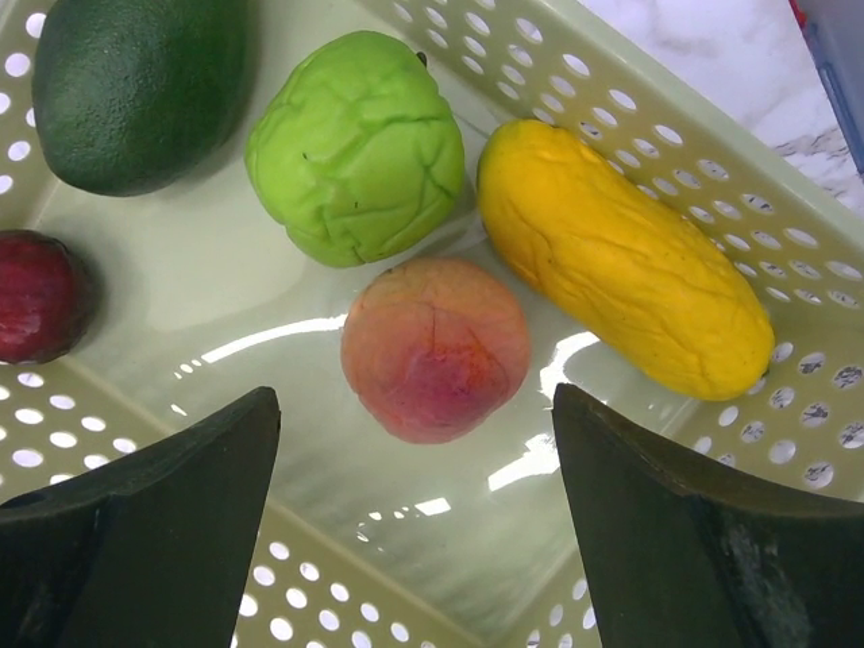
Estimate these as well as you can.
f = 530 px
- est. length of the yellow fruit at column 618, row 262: 11.5 cm
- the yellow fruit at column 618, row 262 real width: 4.6 cm
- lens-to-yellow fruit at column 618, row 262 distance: 16.1 cm
